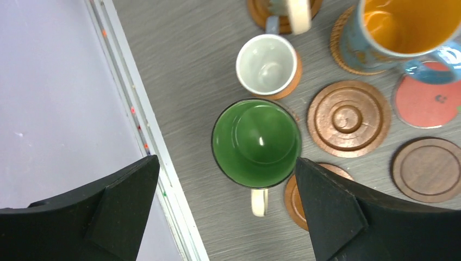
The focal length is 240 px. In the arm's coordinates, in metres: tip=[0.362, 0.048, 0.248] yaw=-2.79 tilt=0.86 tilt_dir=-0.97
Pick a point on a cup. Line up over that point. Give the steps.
Cup: pixel (256, 140)
Going straight down, the gripper lands at: (267, 136)
Gap right in the picture ≈ -0.016 m
Gap up in the picture ≈ -0.006 m
Picture right, in the arm's axes = (cos(yaw), sin(yaw)) = (cos(-2.79), sin(-2.79)) = (-0.939, -0.344)
Picture up, in the arm's axes = (-sin(yaw), cos(yaw)) = (0.344, -0.939)
Move = gap right × picture right + gap up × picture up = -0.016 × (-0.939, -0.344) + (-0.006) × (0.344, -0.939) = (0.013, 0.011) m
New position = tip + move = (0.362, 0.048) + (0.013, 0.011) = (0.375, 0.059) m
Length of the move = √(0.013² + 0.011²) = 0.017 m
Lined up before the move (within 0.02 m)? 0.017 < 0.02, so yes
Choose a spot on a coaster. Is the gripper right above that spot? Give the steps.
Coaster: pixel (349, 108)
Going straight down, the gripper lands at: (267, 136)
Gap right in the picture ≈ 0.115 m
Gap up in the picture ≈ 0.041 m
Picture right, in the arm's axes = (cos(yaw), sin(yaw)) = (cos(-2.79), sin(-2.79)) = (-0.939, -0.344)
Picture up, in the arm's axes = (-sin(yaw), cos(yaw)) = (0.344, -0.939)
Move = gap right × picture right + gap up × picture up = 0.115 × (-0.939, -0.344) + 0.041 × (0.344, -0.939) = (-0.094, -0.078) m
New position = tip + move = (0.362, 0.048) + (-0.094, -0.078) = (0.268, -0.030) m
Length of the move = √((-0.094)² + (-0.078)²) = 0.122 m
Lined up (within 0.02 m)? 0.122 ≥ 0.02, so no
